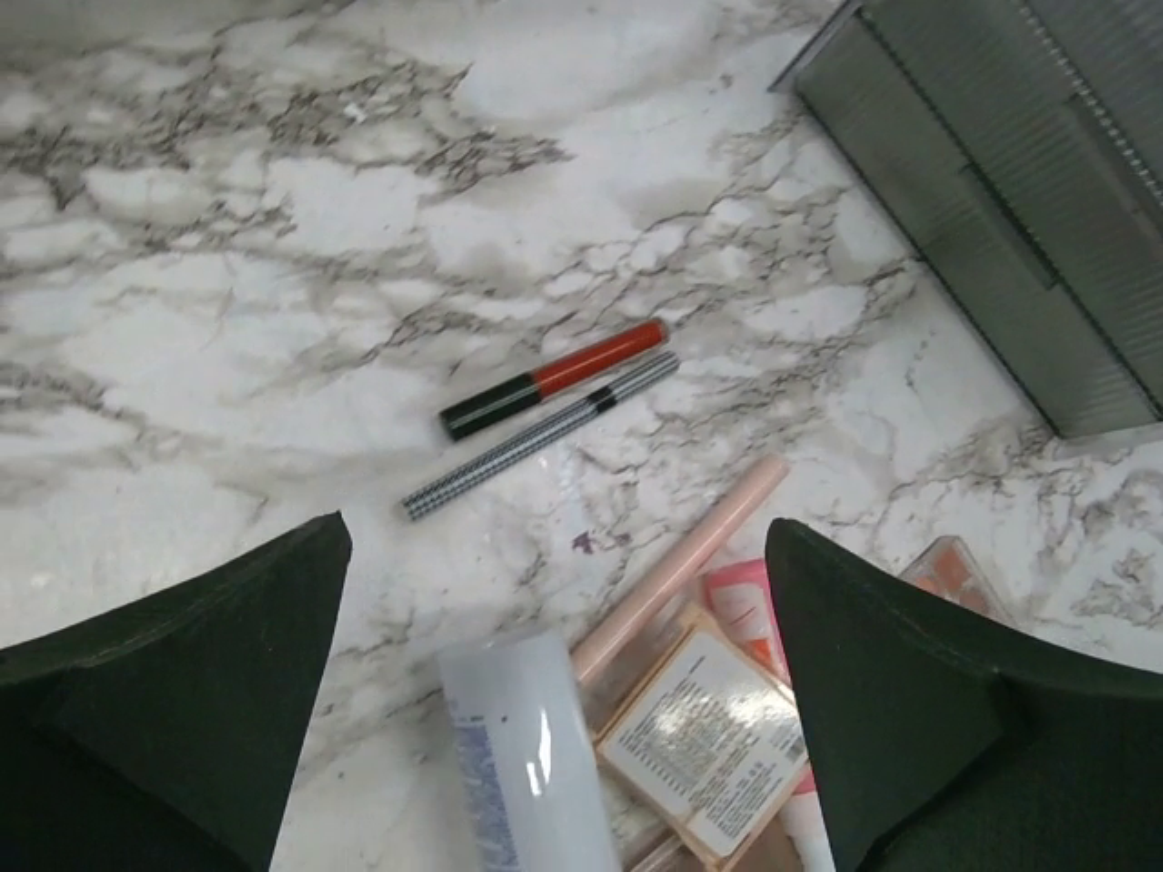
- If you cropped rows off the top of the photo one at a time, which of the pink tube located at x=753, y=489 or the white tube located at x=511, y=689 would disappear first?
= the pink tube
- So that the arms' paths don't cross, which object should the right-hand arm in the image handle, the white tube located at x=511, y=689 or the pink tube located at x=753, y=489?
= the pink tube
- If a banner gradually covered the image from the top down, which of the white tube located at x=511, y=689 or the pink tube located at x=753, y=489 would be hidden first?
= the pink tube
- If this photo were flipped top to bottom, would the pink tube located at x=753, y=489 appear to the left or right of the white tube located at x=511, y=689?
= right
